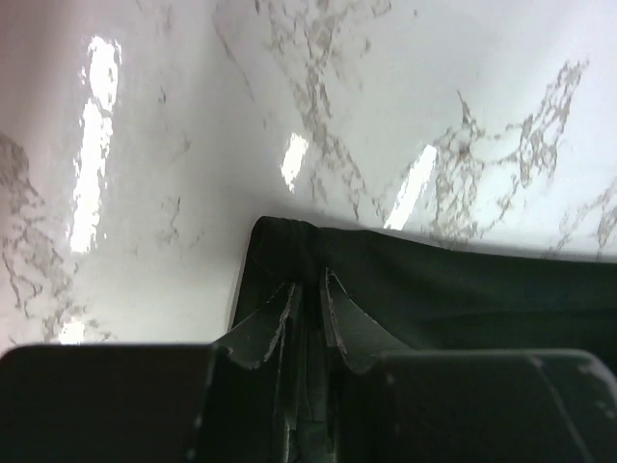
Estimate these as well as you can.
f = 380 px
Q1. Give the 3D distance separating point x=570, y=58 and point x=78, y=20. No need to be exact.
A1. 17 cm

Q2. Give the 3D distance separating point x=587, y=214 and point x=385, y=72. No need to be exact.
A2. 14 cm

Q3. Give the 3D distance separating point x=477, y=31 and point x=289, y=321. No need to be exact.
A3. 12 cm

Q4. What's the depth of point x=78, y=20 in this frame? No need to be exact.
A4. 10 cm

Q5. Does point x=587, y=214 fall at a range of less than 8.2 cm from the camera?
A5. no

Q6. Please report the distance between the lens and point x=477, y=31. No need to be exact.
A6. 13 cm

